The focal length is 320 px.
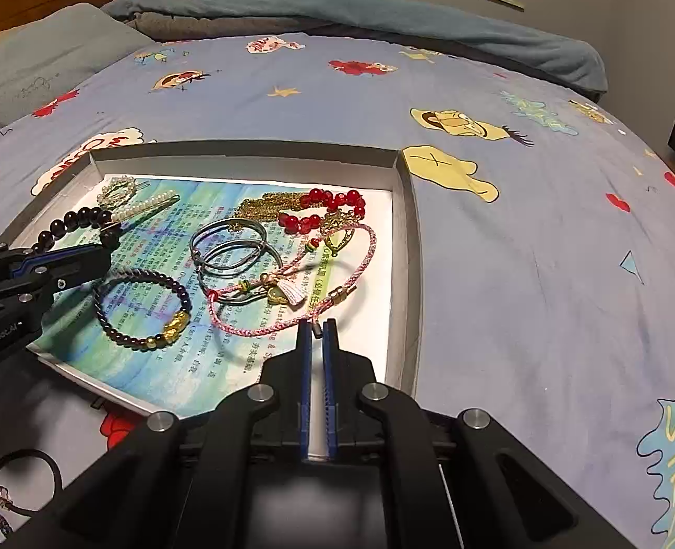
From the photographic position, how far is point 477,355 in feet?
0.483

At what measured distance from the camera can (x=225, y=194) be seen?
22.5cm

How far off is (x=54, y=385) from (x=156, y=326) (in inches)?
2.92

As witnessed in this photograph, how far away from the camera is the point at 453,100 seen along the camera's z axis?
1.339 ft

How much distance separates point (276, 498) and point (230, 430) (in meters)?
0.060

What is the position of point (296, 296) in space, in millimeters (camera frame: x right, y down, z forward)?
(-22, 12, 168)

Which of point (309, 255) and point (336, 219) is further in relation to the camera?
point (336, 219)

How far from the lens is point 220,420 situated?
0.230 feet

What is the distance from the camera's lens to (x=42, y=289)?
9.7 centimetres

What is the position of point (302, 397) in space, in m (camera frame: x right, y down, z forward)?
(-0.009, 0.034, 0.084)

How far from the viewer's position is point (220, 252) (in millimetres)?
187

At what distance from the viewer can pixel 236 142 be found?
0.709ft

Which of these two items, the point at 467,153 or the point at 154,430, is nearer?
the point at 154,430

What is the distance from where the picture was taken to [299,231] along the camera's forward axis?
0.653ft

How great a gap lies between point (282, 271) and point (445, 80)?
1.724 ft

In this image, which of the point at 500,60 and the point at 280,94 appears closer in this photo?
the point at 280,94

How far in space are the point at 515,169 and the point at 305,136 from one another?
217 mm
